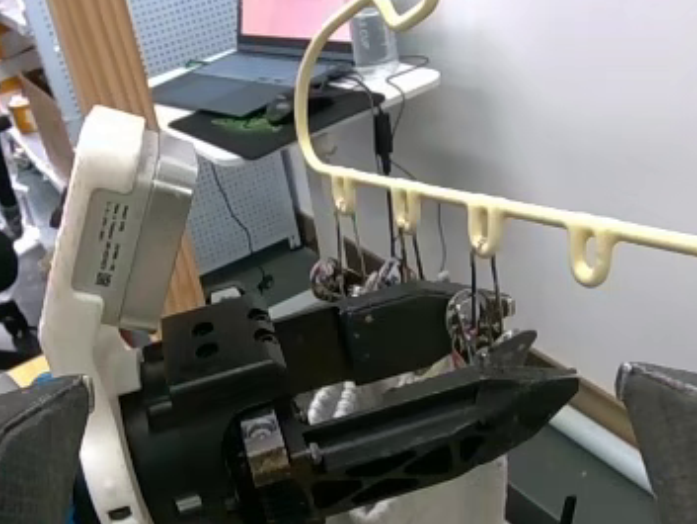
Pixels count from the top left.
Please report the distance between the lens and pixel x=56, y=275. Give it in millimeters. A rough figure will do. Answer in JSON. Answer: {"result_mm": 175}
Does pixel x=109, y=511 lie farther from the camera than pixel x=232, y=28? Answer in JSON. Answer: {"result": false}
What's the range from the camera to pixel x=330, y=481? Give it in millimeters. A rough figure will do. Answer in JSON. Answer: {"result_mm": 193}
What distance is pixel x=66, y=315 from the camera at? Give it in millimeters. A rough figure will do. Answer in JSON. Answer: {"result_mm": 177}
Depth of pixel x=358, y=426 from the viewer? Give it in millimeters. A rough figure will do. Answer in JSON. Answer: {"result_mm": 197}
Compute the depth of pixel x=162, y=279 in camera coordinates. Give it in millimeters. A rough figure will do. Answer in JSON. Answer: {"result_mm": 185}
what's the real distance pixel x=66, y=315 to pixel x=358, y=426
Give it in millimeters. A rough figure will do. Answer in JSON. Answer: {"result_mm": 78}
